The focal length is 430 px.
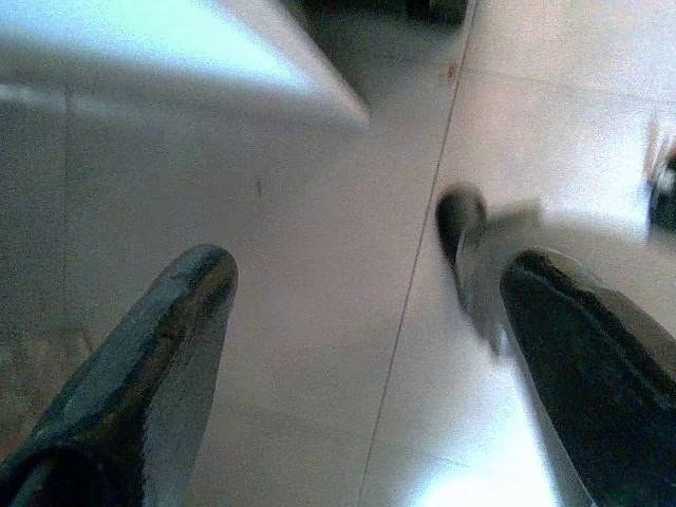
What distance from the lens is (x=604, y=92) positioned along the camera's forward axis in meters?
0.553

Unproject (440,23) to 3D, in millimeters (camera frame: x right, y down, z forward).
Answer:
(120, -276, 518)

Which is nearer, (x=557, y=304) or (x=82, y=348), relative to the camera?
(x=557, y=304)

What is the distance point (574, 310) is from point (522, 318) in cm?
2.1

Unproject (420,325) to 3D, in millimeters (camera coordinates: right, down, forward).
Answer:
(117, 108, 635)

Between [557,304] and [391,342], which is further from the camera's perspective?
[391,342]

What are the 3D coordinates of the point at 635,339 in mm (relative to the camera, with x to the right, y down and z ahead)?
(44, 13, 65)

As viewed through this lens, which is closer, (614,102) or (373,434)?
(614,102)

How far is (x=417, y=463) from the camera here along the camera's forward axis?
675mm

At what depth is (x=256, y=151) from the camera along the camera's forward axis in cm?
63.1

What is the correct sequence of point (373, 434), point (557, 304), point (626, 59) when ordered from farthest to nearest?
point (373, 434), point (626, 59), point (557, 304)

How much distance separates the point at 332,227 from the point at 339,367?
0.716ft

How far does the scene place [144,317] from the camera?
0.070 metres

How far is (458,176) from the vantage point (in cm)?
59.4

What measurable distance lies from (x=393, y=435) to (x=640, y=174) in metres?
0.509

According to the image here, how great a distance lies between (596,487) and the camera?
0.072 metres

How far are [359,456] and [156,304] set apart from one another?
69.9 centimetres

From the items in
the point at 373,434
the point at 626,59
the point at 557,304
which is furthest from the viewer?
the point at 373,434

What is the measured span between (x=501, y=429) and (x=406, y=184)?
15.47 inches

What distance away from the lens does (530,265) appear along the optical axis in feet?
0.304

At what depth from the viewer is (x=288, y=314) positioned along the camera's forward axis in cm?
66.9

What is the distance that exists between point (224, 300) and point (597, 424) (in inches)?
2.86

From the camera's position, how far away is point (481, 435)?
2.135 feet
